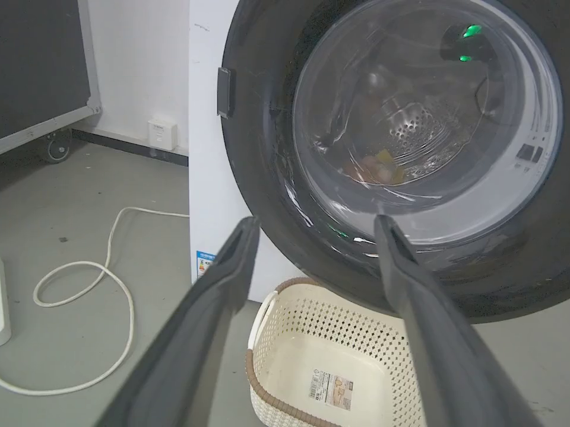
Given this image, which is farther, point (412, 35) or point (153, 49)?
point (153, 49)

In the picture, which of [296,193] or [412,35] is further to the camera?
[296,193]

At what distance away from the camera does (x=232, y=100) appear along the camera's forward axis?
1.294ft

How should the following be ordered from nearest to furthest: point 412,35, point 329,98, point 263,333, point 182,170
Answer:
point 412,35, point 329,98, point 263,333, point 182,170

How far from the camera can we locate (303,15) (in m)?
0.338

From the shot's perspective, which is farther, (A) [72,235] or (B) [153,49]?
(B) [153,49]

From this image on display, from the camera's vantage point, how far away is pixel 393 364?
569mm

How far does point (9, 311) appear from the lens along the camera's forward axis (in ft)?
2.030

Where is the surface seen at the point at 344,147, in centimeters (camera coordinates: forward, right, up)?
(46.6, 9.7, 10.7)

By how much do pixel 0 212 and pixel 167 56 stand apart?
65.1 centimetres

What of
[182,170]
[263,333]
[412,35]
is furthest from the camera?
[182,170]

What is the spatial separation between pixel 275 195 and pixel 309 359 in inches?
14.24

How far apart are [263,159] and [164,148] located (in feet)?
2.741

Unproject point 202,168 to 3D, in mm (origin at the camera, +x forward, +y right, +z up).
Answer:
(500, -137, 74)

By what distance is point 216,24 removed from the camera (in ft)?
1.231

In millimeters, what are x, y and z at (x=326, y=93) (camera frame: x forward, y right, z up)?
(418, 61, 176)

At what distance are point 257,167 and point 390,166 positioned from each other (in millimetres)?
216

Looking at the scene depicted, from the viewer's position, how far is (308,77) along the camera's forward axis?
398mm

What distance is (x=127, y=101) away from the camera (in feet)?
3.559

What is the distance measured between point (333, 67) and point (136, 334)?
609mm

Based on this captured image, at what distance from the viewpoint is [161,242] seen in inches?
32.50

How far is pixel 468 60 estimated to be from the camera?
1.147 ft

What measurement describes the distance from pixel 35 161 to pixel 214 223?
915 millimetres
